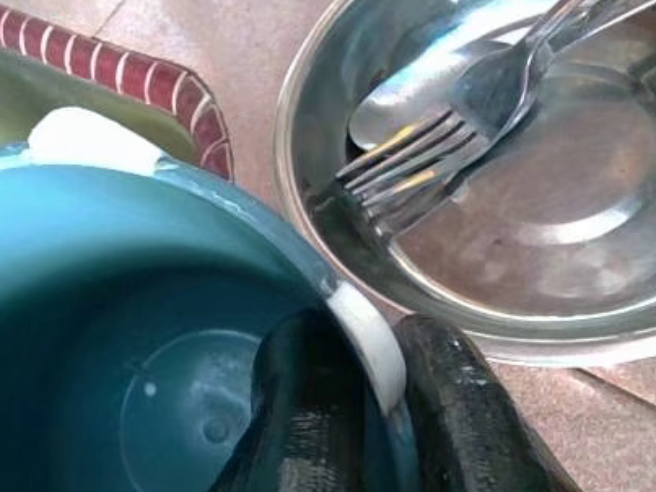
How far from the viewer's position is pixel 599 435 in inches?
5.76

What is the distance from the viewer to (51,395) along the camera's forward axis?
0.354ft

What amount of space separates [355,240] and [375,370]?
0.376 ft

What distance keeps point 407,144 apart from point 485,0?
52mm

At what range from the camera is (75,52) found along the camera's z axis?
0.301 metres

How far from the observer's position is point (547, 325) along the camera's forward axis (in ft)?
0.507

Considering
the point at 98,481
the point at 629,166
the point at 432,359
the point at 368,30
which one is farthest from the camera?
the point at 368,30

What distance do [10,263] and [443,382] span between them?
0.050 meters

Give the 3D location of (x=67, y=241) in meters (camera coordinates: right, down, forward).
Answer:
(-0.030, 0.000, 0.076)

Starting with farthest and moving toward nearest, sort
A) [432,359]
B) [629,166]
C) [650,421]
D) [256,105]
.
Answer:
[256,105] → [629,166] → [650,421] → [432,359]

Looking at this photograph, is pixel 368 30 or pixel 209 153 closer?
pixel 368 30

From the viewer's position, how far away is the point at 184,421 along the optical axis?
0.384 ft

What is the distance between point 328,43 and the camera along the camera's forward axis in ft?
0.648

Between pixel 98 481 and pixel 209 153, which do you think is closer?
pixel 98 481

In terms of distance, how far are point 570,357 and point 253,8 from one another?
0.187 meters

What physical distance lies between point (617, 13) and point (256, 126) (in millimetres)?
115

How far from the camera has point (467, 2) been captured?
203mm

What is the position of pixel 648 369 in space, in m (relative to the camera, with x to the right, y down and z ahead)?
(0.074, 0.028, 0.150)

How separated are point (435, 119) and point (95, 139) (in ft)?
0.483

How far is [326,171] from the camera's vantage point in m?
0.184

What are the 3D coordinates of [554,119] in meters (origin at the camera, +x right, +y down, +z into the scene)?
(0.065, -0.036, 0.193)

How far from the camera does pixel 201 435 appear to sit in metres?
0.117

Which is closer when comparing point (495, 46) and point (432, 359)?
point (432, 359)
